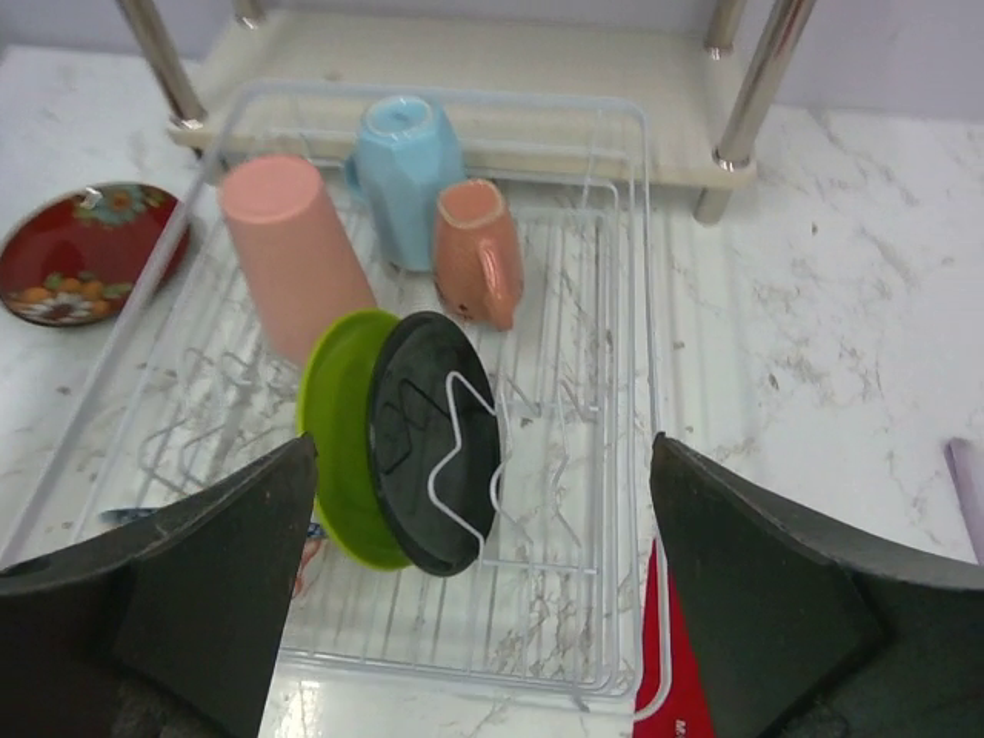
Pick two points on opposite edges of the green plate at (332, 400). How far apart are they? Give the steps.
True size ≈ 12.9 cm
Opposite edges: (344, 316), (356, 560)
Size in pixels = √((356 - 344)² + (560 - 316)²) = 244 px
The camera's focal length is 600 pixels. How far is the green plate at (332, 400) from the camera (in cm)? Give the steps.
Distance = focal length × true size / size in pixels = 600 × 12.9 / 244 = 31.7 cm
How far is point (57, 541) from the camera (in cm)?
39.1
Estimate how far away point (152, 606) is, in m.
0.077
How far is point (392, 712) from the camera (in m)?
0.341
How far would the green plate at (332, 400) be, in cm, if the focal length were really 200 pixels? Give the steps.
Distance = focal length × true size / size in pixels = 200 × 12.9 / 244 = 10.6 cm
